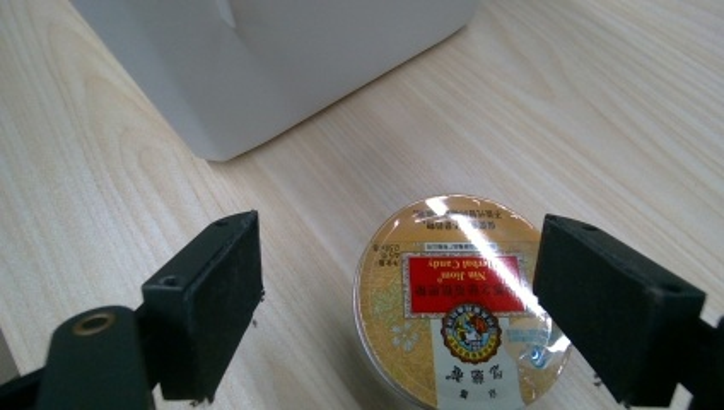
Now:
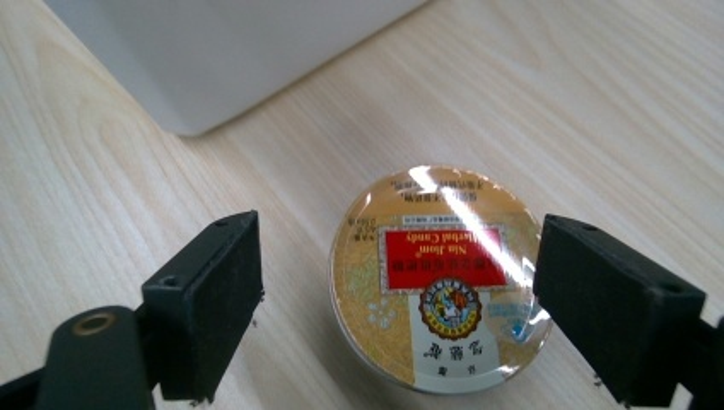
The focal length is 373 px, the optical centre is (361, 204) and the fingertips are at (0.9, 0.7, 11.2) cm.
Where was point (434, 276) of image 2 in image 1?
[455, 301]
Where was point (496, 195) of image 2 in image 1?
[513, 224]
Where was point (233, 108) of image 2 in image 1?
[262, 136]
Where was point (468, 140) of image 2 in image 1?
[485, 170]
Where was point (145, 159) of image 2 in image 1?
[181, 185]
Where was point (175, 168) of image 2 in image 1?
[207, 193]
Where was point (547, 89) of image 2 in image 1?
[560, 122]
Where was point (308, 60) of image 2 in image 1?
[333, 92]
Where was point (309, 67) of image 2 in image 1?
[334, 98]
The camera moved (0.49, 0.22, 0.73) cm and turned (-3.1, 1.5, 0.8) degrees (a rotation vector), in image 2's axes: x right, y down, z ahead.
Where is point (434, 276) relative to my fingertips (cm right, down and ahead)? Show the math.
Match in image 1: (455, 301)
Lens distortion: small
Corrected for the turn = (455, 301) rotated by (3.1, -1.5, -0.8) degrees = (445, 278)
Disparity in x = 445 - 434 = 11 px
Pixels from centre = 445 - 361 = 84 px
Depth = (focal length * move right - pixels from centre * move ahead) / disparity = (373 * 0.49 - 84 * 0.73) / 11 = (182.77 - 61.32) / 11 = 121.45 / 11 = 11.0 cm
Right of the camera = (x - centre x) * depth / focal length = (434 - 361) * 11.0 / 373 = 2.2 cm
Down from the camera = (y - centre y) * depth / focal length = (276 - 204) * 11.0 / 373 = 2.1 cm
From the fingertips = (right, down, depth) - fingertips = (2.2, 2.1, 11.0) - (0.9, 0.7, 11.2) = (1.3, 1.4, -0.2) cm
Would the fingertips close on that exact spot? maybe
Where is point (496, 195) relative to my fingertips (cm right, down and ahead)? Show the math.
Match in image 1: (513, 224)
Lens distortion: small
Corrected for the turn = (513, 224) rotated by (3.1, -1.5, -0.8) degrees = (502, 202)
Disparity in y = 202 - 195 = 7 px, too small to triangulate
Depth ~ 12.1 cm
Right of the camera = (x - centre x) * depth / focal length = (496 - 361) * 12.1 / 373 = 4.4 cm
Down from the camera = (y - centre y) * depth / focal length = (195 - 204) * 12.1 / 373 = -0.3 cm
From the fingertips = (right, down, depth) - fingertips = (4.4, -0.3, 12.1) - (0.9, 0.7, 11.2) = (3.5, -1.0, 0.9) cm
Would the fingertips close on that exact spot? maybe
